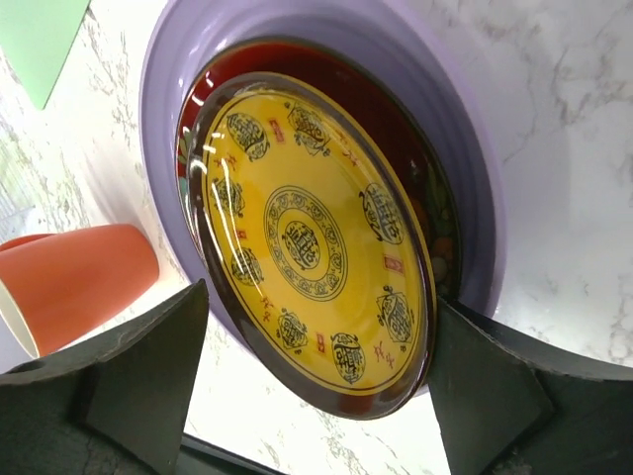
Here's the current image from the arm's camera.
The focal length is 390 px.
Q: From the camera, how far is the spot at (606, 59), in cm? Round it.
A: Around 10 centimetres.
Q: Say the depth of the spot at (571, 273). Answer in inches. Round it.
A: Around 5 inches.
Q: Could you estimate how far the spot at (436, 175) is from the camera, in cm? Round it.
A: Around 11 centimetres.
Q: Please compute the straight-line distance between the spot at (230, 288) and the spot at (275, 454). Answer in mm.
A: Around 207 millimetres.
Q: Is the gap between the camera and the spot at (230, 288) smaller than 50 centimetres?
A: Yes.
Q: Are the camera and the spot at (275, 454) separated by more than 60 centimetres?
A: No.
